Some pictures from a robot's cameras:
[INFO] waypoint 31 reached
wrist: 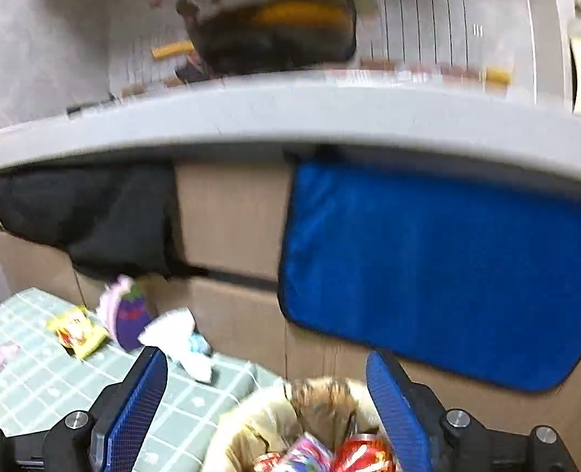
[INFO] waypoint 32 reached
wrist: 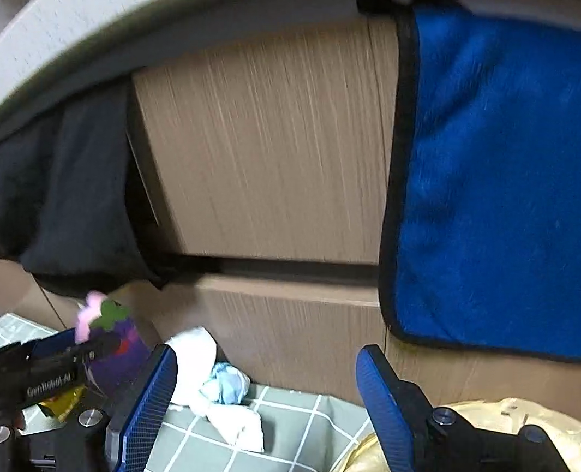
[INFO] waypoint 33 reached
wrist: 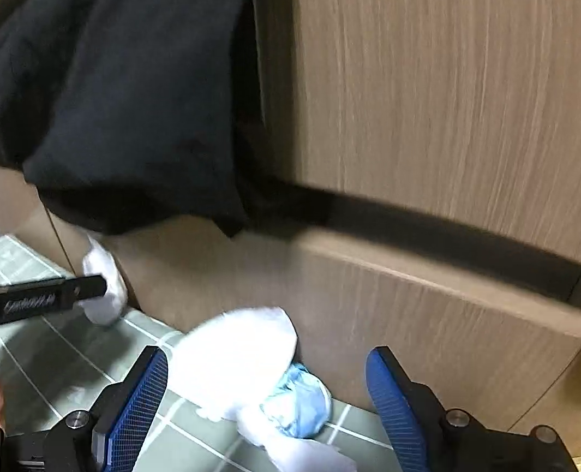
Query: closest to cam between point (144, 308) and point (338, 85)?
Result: Point (338, 85), by the look of it.
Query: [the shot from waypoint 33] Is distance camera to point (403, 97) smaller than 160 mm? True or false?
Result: True.
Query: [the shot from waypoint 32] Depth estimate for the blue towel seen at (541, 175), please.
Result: Roughly 118 mm from the viewpoint.
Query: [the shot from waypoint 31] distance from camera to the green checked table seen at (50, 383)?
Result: I'd say 350 mm.
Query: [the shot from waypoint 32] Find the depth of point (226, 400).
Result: Estimated at 234 mm.
